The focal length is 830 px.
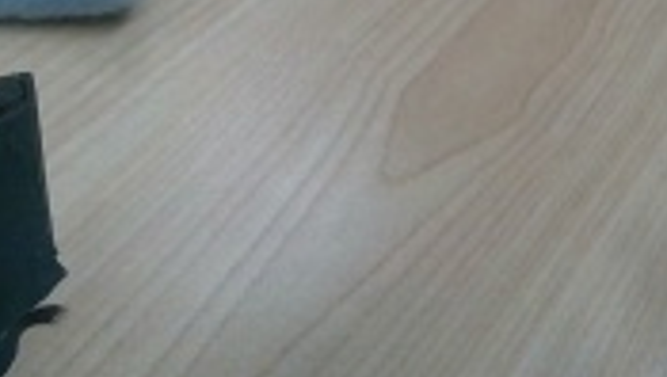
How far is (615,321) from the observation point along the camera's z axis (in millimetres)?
139

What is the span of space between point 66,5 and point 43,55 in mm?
12

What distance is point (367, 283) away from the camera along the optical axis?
0.467 ft

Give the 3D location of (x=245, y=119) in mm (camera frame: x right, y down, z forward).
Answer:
(-17, -14, 164)

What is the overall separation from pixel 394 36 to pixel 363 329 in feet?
0.234

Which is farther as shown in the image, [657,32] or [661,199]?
[657,32]

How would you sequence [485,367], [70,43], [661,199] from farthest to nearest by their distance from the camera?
[70,43]
[661,199]
[485,367]

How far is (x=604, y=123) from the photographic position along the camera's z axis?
16.7cm

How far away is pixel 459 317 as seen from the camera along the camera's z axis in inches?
5.47

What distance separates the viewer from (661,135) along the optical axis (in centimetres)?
16.5

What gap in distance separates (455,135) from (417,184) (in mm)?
15

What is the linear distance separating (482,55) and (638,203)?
0.154 feet

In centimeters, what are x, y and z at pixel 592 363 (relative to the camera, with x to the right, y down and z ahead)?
(4.1, 2.8, 13.5)

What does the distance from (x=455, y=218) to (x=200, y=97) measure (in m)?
0.057

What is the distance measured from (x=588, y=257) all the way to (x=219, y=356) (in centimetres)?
6.6

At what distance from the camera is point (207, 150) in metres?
0.159

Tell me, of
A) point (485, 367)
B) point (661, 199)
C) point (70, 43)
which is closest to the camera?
point (485, 367)

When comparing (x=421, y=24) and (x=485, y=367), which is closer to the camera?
(x=485, y=367)

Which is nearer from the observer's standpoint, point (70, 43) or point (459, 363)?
point (459, 363)

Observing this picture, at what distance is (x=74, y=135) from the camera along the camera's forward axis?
0.524ft

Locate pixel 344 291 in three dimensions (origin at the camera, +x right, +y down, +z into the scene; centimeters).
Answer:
(0.2, 1.7, 14.1)

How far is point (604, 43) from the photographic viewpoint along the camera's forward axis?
0.182m

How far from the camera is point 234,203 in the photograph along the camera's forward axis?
0.497 ft
